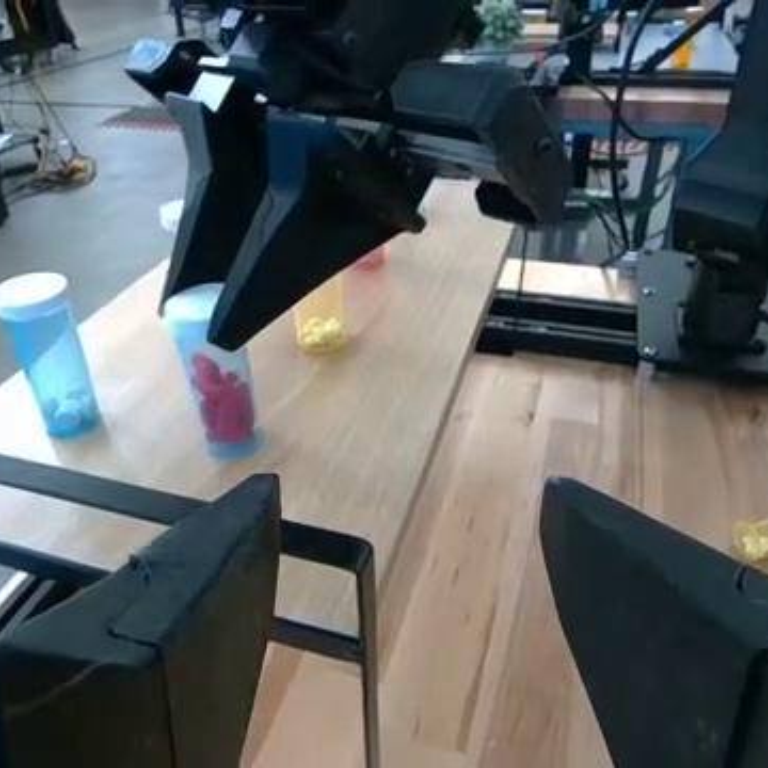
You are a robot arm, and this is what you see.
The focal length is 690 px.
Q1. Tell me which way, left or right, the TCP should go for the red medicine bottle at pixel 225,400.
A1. left

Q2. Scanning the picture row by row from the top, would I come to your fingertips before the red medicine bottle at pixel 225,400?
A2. no

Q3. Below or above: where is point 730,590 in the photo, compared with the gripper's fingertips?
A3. below

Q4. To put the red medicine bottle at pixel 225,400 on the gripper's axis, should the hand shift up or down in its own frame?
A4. down

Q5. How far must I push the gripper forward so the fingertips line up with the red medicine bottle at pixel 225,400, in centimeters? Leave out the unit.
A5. 12.9

